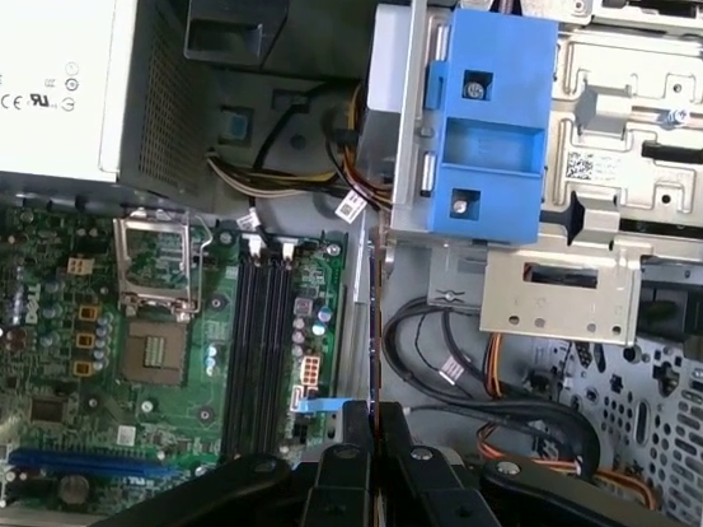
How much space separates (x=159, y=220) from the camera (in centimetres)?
30.2

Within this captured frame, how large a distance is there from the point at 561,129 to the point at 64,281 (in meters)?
0.31

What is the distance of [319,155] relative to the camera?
34.3 cm

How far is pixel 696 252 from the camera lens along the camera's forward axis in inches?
7.75

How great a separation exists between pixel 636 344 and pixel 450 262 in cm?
10.4

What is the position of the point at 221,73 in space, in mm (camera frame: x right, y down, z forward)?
(-88, -128, 335)

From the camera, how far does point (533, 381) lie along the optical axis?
348 mm

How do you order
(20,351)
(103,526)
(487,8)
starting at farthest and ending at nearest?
(20,351)
(487,8)
(103,526)

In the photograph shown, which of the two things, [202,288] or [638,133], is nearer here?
[638,133]

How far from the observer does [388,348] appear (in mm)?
344

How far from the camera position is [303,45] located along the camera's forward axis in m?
0.27

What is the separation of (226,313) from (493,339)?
0.557ft

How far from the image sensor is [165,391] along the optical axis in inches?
13.02

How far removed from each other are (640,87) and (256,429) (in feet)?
0.92

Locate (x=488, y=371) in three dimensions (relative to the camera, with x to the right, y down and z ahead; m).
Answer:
(0.081, 0.063, 0.298)

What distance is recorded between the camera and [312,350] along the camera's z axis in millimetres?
331

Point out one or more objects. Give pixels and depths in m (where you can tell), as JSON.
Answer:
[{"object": "perforated steel drive cage", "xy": [593, 205], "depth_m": 0.190}, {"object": "ram", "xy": [373, 320]}]

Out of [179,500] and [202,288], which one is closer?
[179,500]
